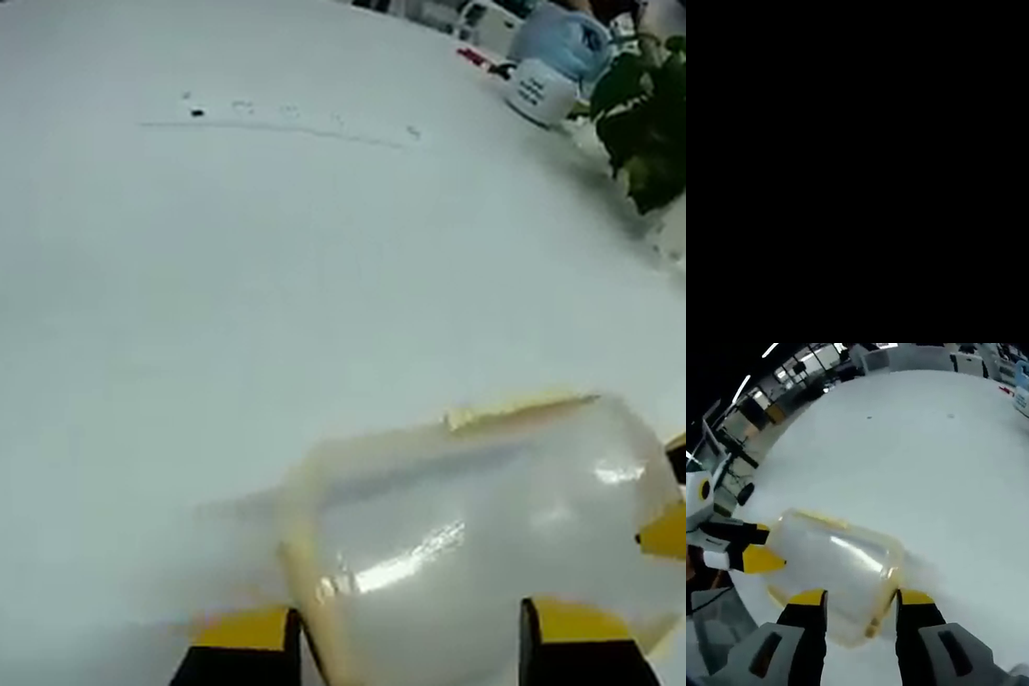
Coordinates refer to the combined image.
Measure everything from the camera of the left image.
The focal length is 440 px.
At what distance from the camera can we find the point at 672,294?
433 millimetres

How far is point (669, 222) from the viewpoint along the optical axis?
431 mm

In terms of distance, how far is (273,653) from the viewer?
0.255ft

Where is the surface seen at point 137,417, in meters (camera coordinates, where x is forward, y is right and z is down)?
(0.180, -0.093, 0.029)

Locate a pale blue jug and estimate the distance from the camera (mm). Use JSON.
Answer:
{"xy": [561, 44], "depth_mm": 521}

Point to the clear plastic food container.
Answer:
(471, 563)

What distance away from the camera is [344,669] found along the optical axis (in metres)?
0.088

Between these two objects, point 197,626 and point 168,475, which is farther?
point 168,475

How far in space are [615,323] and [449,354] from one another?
200mm

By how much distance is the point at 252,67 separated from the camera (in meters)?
0.396

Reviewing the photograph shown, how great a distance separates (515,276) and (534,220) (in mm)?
106

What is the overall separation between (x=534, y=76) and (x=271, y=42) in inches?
15.80

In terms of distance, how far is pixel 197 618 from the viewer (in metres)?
0.142

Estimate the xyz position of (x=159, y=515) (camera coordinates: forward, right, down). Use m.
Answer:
(0.160, -0.077, 0.066)

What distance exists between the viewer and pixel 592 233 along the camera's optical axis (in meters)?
0.425

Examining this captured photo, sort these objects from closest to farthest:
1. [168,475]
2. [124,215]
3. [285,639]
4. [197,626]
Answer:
[285,639] < [197,626] < [168,475] < [124,215]

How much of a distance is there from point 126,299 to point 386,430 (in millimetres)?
149

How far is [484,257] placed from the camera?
0.320 m

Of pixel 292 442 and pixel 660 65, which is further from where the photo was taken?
pixel 660 65
